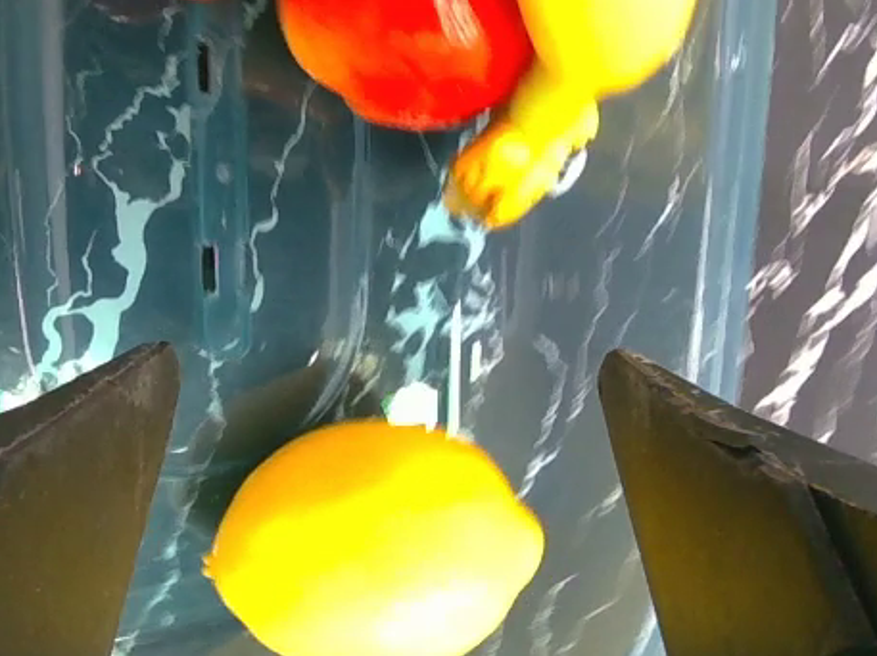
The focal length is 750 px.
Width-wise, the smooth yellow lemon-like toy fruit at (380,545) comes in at 2.9 inches.
